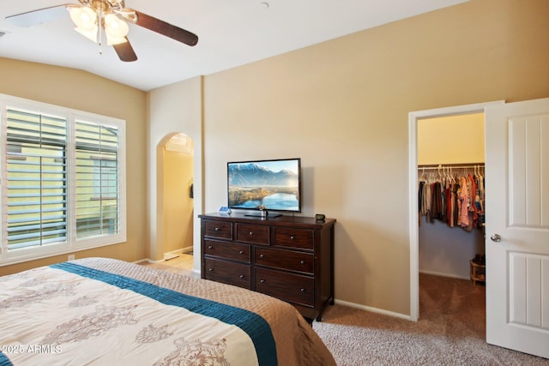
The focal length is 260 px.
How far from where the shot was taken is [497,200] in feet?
7.15

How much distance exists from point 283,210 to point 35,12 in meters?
2.59

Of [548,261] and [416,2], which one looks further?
[416,2]

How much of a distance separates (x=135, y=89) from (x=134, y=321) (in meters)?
4.37

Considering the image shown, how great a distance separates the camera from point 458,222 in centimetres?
357

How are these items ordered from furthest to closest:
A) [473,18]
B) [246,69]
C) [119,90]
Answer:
1. [119,90]
2. [246,69]
3. [473,18]

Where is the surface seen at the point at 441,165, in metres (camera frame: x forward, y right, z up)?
(3.88, 2.48, 0.26)

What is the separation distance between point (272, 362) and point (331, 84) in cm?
277

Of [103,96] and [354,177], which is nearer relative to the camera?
[354,177]

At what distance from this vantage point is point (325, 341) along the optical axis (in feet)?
7.45

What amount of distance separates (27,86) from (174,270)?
311 centimetres

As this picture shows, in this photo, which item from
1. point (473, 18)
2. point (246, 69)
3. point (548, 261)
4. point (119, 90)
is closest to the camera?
point (548, 261)

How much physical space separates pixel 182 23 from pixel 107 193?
2.81 m

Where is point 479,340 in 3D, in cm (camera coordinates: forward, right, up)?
(224, 176, -136)

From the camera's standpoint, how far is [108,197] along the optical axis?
4.08 metres

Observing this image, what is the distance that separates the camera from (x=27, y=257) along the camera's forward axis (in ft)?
10.5

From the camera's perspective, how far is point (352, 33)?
114 inches

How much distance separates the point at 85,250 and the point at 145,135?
2.09 m

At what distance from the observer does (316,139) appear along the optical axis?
310 cm

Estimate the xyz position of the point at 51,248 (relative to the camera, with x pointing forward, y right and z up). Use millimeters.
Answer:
(3402, -2918, -851)

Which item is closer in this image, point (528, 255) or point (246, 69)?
point (528, 255)

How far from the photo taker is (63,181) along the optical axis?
3523mm

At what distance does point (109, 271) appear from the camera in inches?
74.9
